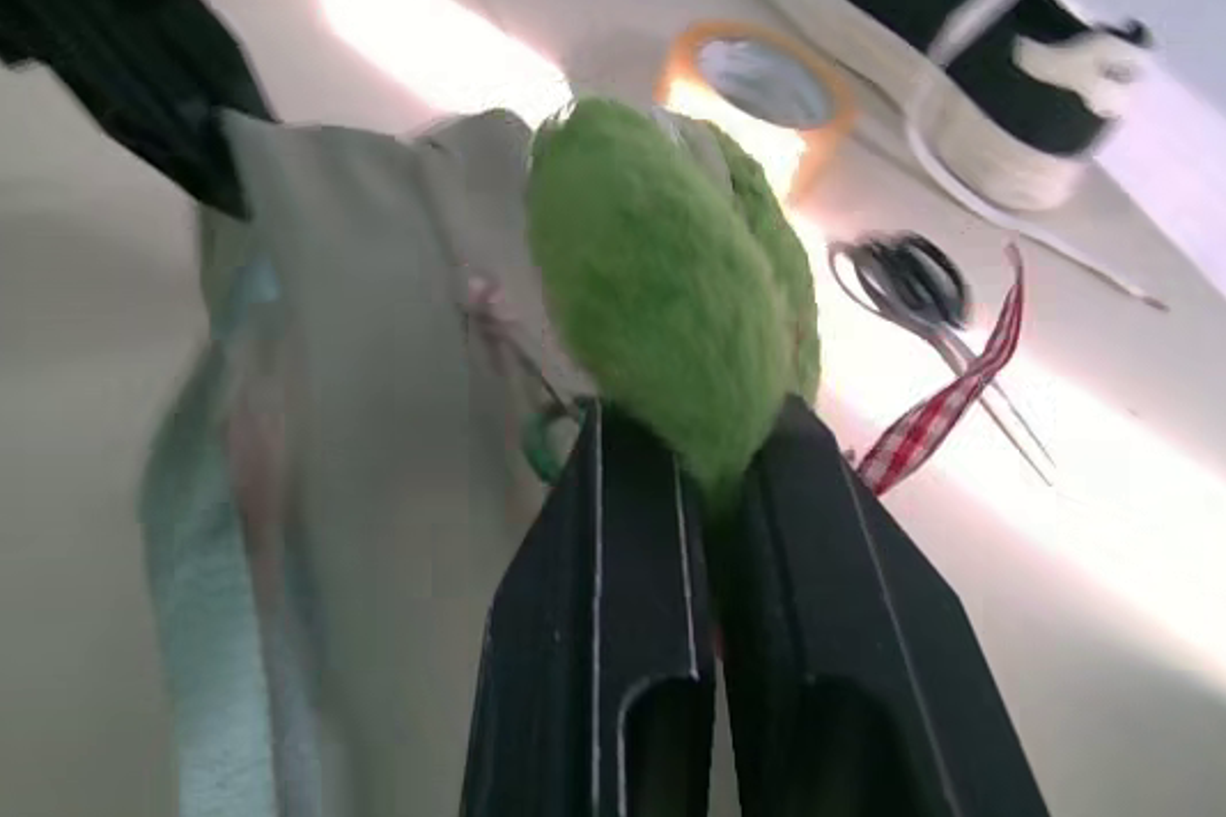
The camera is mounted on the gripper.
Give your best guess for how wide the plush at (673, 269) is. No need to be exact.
0.04 m
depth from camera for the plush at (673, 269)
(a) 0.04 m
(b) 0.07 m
b
